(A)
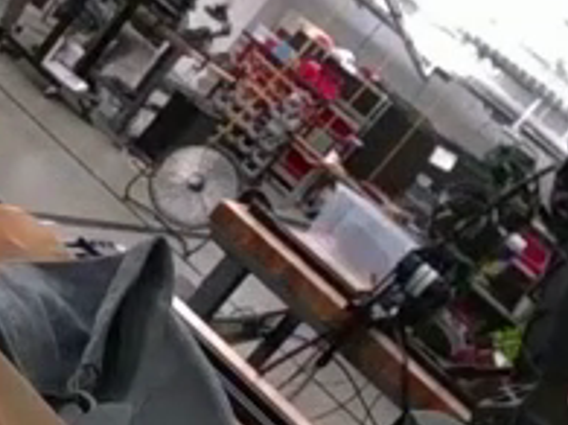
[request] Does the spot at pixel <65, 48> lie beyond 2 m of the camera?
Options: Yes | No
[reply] Yes
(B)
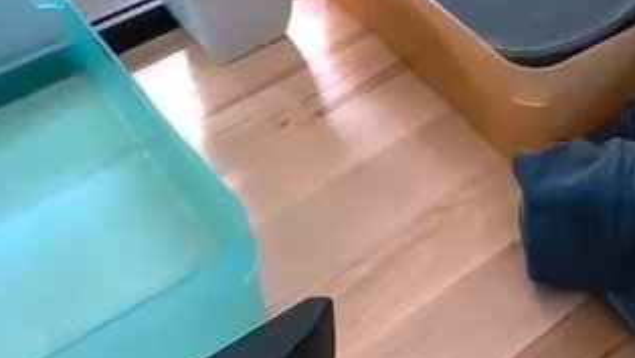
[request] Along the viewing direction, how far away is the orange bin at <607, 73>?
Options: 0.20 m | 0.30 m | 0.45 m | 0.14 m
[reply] 0.30 m
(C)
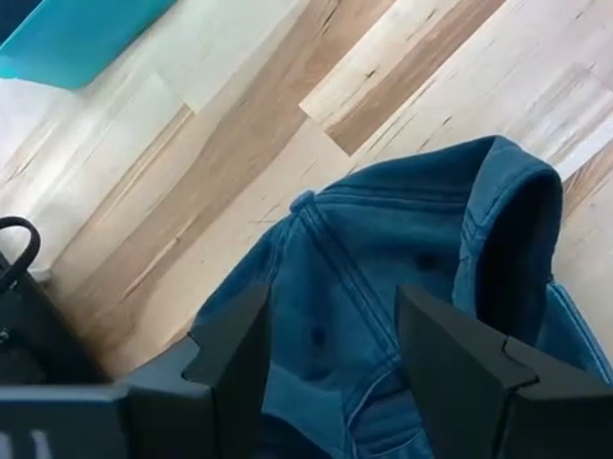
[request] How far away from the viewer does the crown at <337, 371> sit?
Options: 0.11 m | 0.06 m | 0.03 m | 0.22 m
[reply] 0.22 m
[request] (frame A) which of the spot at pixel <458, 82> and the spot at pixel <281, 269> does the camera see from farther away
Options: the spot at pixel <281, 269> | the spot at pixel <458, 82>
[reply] the spot at pixel <458, 82>
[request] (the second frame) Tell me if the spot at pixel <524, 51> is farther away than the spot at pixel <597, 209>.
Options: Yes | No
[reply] Yes
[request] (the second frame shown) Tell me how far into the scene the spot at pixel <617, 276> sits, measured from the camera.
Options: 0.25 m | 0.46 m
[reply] 0.25 m
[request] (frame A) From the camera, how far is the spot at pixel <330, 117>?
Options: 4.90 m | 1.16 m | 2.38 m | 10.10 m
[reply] 4.90 m
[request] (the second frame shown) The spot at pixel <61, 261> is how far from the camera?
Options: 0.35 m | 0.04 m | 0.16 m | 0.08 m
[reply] 0.35 m
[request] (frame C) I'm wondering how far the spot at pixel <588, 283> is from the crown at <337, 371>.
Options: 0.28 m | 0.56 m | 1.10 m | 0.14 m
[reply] 0.14 m
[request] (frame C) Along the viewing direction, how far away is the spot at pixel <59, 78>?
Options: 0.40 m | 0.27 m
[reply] 0.27 m
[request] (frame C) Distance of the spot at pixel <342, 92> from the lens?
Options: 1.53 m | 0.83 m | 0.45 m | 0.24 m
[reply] 0.24 m
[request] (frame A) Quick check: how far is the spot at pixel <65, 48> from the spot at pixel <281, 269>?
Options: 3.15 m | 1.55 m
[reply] 3.15 m
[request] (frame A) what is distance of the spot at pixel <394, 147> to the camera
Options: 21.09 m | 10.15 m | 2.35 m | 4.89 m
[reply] 4.89 m
